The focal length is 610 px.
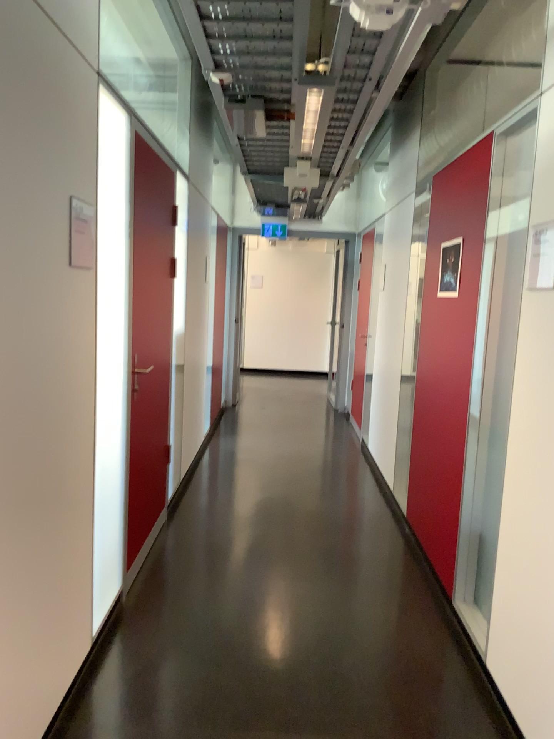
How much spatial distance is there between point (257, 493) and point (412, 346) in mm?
1527

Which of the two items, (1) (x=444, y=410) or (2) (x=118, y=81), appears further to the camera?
(2) (x=118, y=81)

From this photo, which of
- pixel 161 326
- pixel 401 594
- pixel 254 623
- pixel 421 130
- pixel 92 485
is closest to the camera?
pixel 92 485

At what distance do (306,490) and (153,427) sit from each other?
1.54 m

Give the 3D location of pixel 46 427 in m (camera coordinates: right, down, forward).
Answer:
(-0.67, 0.17, 1.78)

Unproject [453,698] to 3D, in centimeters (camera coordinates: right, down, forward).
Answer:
(64, 121, 224)

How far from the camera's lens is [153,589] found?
9.77 ft

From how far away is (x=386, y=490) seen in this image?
15.0 feet

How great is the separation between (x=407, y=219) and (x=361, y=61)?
92.1 inches

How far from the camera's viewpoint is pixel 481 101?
3979 mm

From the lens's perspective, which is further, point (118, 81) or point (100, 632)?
point (118, 81)

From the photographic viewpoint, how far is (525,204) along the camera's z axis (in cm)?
223

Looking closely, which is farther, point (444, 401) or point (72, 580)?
point (444, 401)

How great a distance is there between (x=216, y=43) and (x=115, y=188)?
0.64 m

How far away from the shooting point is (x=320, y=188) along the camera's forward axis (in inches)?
186

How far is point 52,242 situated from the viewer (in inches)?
68.5

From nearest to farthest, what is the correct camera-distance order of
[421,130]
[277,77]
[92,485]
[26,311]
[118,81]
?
[26,311], [92,485], [277,77], [118,81], [421,130]

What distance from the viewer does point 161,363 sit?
3.39 m

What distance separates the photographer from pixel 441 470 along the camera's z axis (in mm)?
3102

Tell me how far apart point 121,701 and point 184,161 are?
12.0 ft

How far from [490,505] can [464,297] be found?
969 mm

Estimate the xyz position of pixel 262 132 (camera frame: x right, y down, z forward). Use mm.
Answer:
(-83, -1250, 3268)

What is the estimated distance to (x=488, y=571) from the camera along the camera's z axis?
8.22 ft
